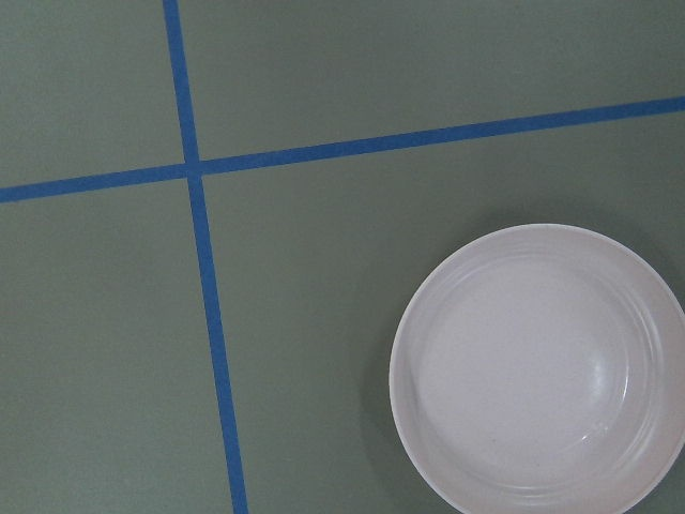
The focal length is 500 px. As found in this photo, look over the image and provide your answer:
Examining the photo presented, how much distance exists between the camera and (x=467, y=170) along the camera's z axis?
13.57 inches

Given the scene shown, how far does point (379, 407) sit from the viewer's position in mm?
344

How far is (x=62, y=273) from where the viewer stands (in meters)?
0.342

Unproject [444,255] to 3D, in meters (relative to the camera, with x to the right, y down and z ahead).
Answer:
(0.071, -0.003, 0.344)

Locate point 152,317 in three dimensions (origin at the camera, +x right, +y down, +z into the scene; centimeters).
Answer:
(-13.1, 4.0, 34.3)

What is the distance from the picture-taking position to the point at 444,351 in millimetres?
339

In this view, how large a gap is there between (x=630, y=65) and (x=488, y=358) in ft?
0.744

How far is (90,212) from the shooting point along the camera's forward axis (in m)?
0.342

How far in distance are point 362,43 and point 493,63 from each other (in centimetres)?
9.2

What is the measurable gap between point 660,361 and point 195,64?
0.375 meters

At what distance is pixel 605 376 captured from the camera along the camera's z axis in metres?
0.340

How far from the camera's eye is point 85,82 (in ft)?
1.123

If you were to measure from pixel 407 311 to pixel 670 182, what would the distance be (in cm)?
20.8

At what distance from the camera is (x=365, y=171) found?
34.4 centimetres

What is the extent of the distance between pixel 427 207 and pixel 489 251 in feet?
0.170

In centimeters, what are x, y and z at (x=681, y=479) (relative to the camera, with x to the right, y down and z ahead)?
(23.6, 15.3, 34.4)

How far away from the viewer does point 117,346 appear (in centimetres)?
34.2

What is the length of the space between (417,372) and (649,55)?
0.273 metres
